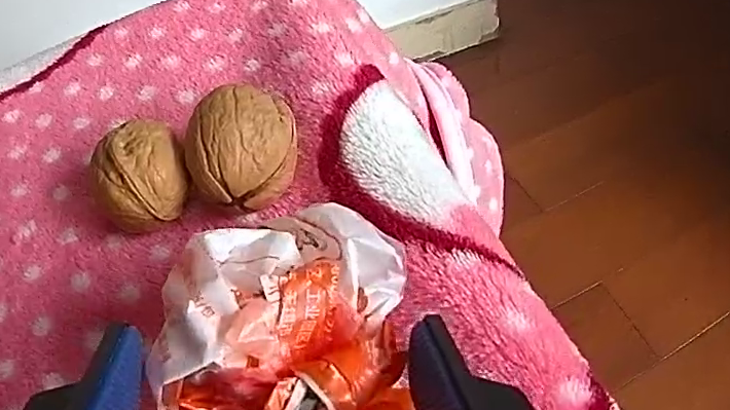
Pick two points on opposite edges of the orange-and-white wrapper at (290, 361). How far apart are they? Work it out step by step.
Physical size ~ 4.6 cm
Edges: (154, 393), (394, 337)
Size in pixels = sqrt((394 - 154)**2 + (393 - 337)**2) = 246 px
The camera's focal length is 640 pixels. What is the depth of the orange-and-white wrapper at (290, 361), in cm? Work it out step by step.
Depth = focal length * physical size / size in pixels = 640 * 4.6 / 246 = 12.0 cm
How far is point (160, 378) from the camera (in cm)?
11.2
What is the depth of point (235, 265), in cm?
11.6
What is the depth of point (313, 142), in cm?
19.5
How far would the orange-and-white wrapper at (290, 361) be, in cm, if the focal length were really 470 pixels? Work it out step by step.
Depth = focal length * physical size / size in pixels = 470 * 4.6 / 246 = 8.8 cm
